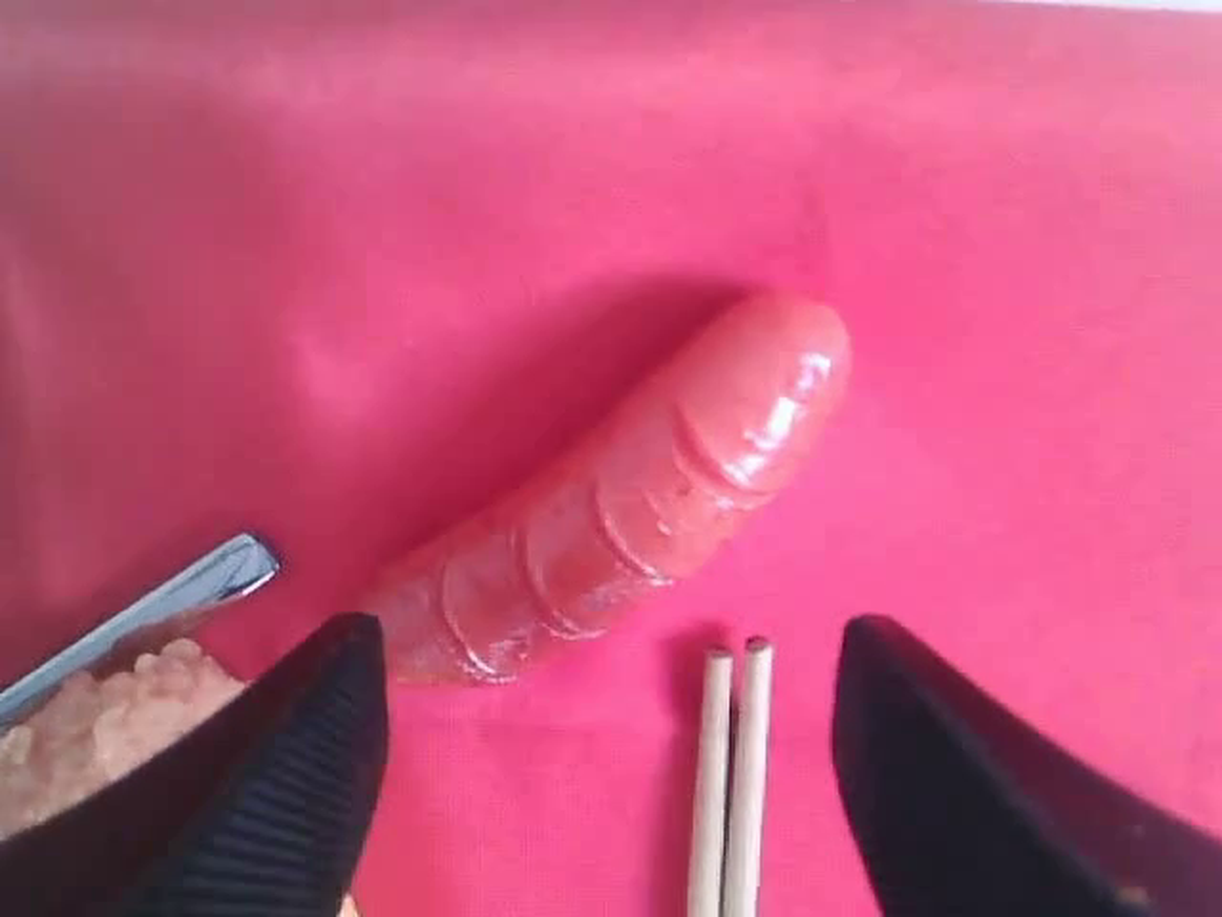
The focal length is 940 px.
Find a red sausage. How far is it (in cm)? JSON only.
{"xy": [631, 511], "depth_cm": 14.0}
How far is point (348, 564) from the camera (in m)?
0.169
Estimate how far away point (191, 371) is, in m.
0.159
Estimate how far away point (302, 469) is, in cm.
16.4
